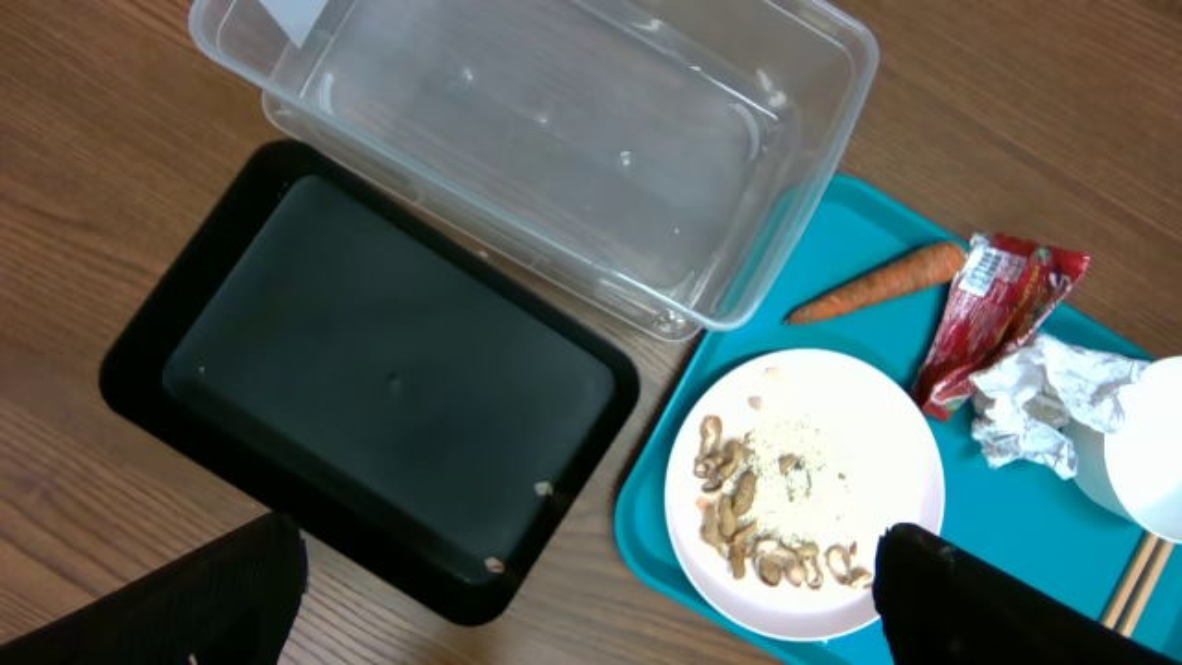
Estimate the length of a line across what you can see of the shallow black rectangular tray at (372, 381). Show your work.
True size ≈ 27.7 cm
Opposite edges: (180, 258), (567, 506)
Apparent size = √((567 − 180)² + (506 − 258)²) = 460 px
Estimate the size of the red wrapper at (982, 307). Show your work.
True size ≈ 11.9 cm
Opposite edges: (914, 385), (1039, 244)
Apparent size = √((1039 − 914)² + (385 − 244)²) = 188 px
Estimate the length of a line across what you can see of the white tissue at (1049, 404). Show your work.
True size ≈ 7.7 cm
Opposite edges: (1035, 460), (1066, 344)
Apparent size = √((1066 − 1035)² + (460 − 344)²) = 120 px
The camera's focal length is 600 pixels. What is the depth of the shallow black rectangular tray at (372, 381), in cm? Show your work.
Distance = focal length × true size ÷ apparent size = 600 × 27.7 ÷ 460 = 36.1 cm
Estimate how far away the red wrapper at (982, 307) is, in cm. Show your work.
Distance = focal length × true size ÷ apparent size = 600 × 11.9 ÷ 188 = 38.0 cm
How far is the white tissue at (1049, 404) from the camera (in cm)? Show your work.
Distance = focal length × true size ÷ apparent size = 600 × 7.7 ÷ 120 = 38.5 cm
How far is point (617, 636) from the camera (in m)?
0.391
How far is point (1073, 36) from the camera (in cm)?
44.4
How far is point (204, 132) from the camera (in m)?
0.379
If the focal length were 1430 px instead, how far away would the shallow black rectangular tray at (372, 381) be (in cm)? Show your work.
Distance = focal length × true size ÷ apparent size = 1430 × 27.7 ÷ 460 = 86.1 cm
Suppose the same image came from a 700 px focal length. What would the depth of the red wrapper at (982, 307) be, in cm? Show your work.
Distance = focal length × true size ÷ apparent size = 700 × 11.9 ÷ 188 = 44.3 cm
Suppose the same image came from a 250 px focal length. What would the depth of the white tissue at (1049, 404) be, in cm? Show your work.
Distance = focal length × true size ÷ apparent size = 250 × 7.7 ÷ 120 = 16.0 cm
